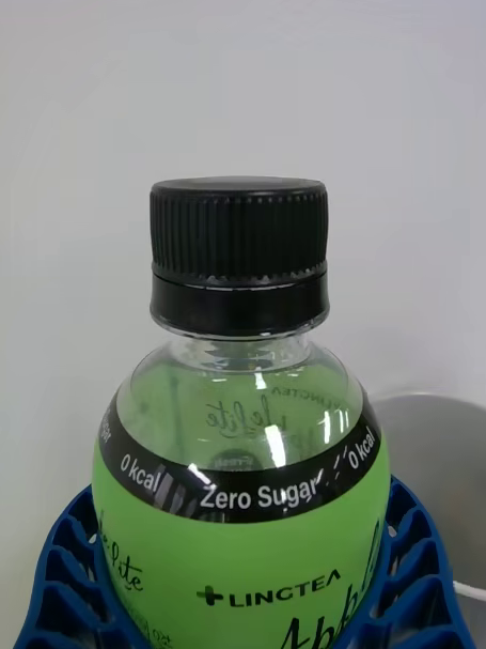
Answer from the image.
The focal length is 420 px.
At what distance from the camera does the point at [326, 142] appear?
31.6 cm
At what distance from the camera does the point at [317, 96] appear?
30.6 cm
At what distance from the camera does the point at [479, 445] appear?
41.0 cm
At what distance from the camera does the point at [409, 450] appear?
44.4 cm
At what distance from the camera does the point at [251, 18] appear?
28.0 cm
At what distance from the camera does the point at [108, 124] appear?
27.2 cm
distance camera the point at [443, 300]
40.2 cm
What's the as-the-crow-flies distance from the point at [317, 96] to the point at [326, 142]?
3.2 cm
